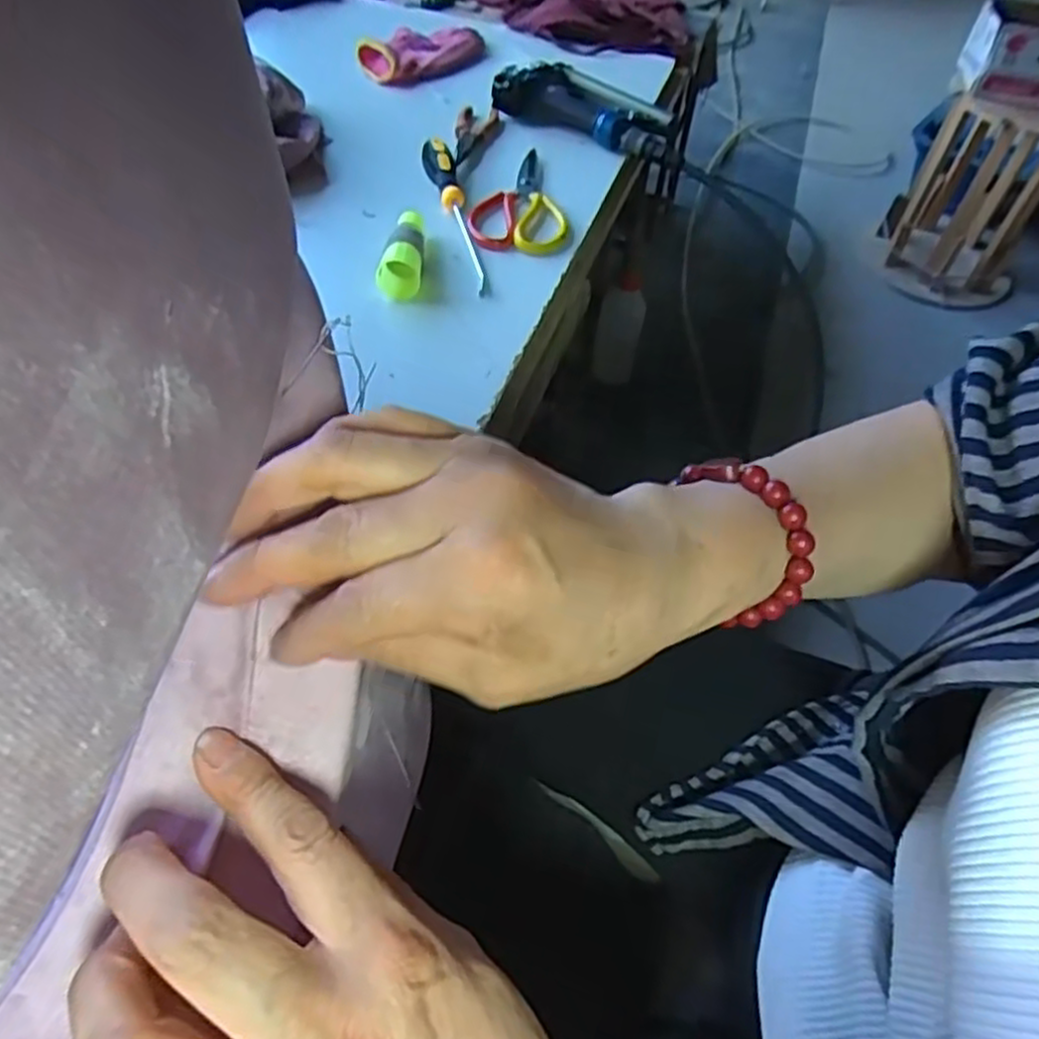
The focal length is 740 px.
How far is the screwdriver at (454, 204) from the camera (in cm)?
74.7
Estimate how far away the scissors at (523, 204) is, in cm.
78.3
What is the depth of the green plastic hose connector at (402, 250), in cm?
71.7
